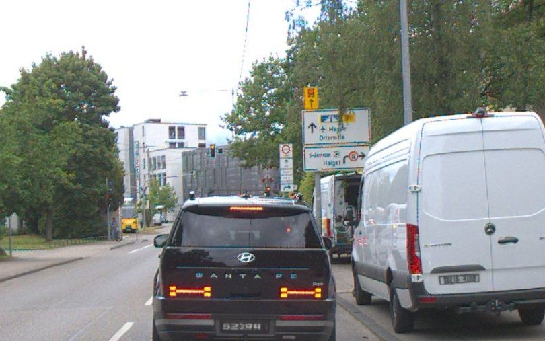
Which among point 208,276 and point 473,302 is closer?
point 208,276

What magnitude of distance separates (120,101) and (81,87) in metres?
2.58

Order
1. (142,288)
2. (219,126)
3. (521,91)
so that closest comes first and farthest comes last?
(142,288) < (521,91) < (219,126)

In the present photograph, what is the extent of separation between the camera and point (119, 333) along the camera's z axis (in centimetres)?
1410

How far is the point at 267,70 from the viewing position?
7244 cm

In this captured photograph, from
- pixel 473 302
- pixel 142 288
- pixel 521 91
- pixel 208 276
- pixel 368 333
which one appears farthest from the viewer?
pixel 521 91

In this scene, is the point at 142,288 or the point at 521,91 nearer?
the point at 142,288

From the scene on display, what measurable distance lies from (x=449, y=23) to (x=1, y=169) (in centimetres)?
1890

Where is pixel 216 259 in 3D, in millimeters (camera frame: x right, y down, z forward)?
(-521, 796, 10216)

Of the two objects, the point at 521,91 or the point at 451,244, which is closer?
the point at 451,244

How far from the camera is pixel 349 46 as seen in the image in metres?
31.0

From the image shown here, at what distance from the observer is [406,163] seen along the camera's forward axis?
13664 mm

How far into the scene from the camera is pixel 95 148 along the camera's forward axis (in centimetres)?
6745

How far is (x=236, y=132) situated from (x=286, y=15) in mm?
38816

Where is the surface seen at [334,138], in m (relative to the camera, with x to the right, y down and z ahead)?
(1.80, -0.90, 32.07)

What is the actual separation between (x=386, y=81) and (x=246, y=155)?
44859 millimetres

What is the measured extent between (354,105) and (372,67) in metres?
4.18

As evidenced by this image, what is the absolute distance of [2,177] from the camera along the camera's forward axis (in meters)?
41.6

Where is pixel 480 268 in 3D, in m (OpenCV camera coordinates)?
(2.47, 1.11, 12.91)

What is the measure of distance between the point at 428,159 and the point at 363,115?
62.3ft

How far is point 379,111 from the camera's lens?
106 ft

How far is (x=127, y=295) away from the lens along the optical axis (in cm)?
2141

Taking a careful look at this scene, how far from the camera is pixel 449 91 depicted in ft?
93.1
